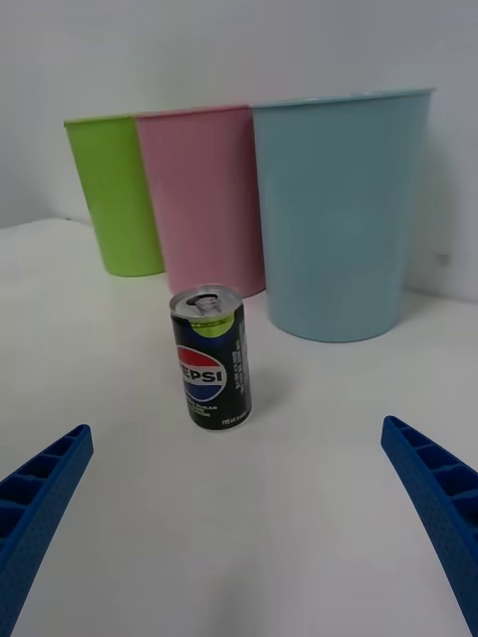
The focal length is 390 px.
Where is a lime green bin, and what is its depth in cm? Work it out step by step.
Position in the image: (109, 162)
Edges: (98, 119), (133, 275)
Size in pixels = sqrt((133 - 98)**2 + (275 - 119)**2) = 160 px
Actual size ~ 22.0 cm
Distance = focal length * actual size / size in pixels = 390 * 22.0 / 160 = 53.6 cm
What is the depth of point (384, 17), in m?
0.384
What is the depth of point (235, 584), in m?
0.208
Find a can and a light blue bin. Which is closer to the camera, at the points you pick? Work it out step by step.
Can: pixel (209, 332), depth ~ 26.3 cm
Light blue bin: pixel (338, 197), depth ~ 33.2 cm
Compare the depths: 26.3 < 33.2
Closer to the camera: can
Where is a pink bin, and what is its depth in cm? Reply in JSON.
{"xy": [203, 180], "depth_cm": 43.0}
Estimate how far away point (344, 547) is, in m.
0.221
